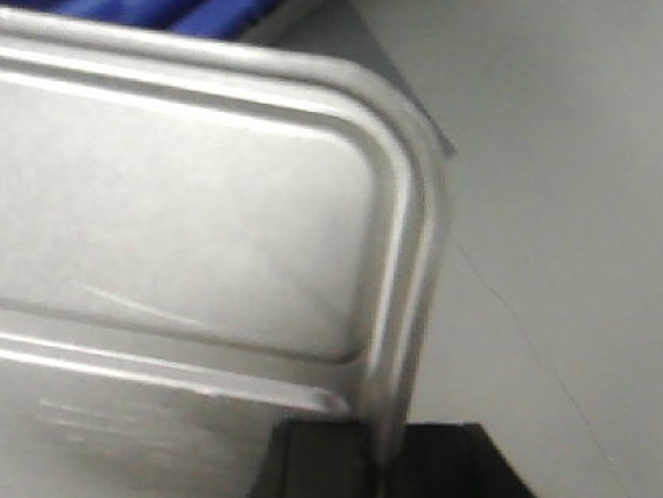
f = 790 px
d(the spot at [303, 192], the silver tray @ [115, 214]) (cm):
2.7
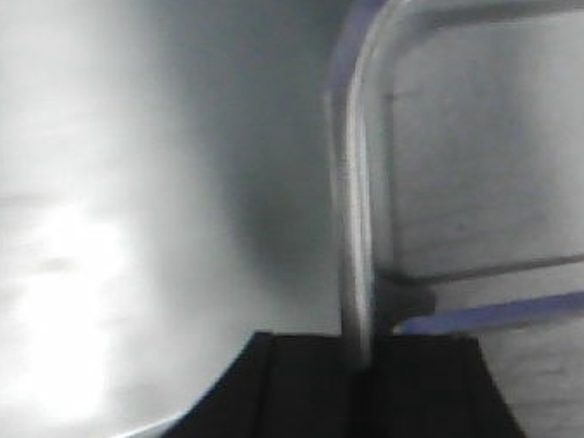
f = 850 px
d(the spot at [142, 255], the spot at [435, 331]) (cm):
16.8
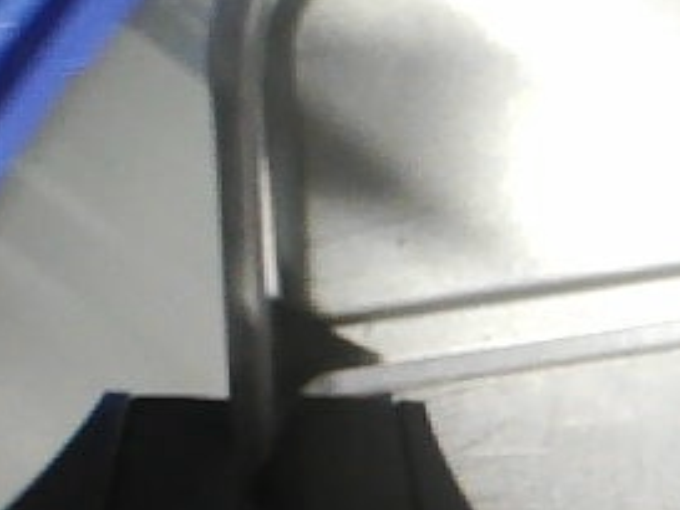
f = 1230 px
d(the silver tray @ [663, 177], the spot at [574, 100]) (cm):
1.6
